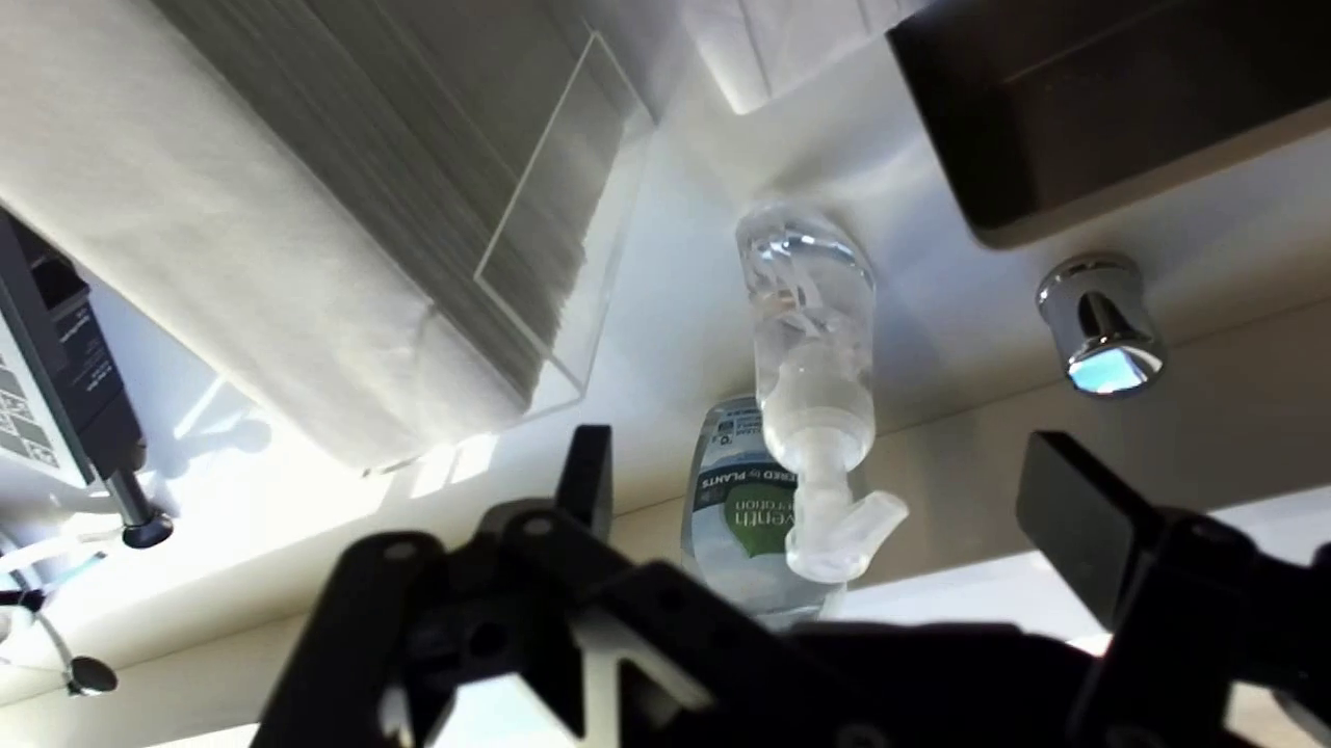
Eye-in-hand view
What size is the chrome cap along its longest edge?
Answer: ~2.7 inches
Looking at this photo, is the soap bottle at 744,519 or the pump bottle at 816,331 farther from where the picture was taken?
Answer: The soap bottle
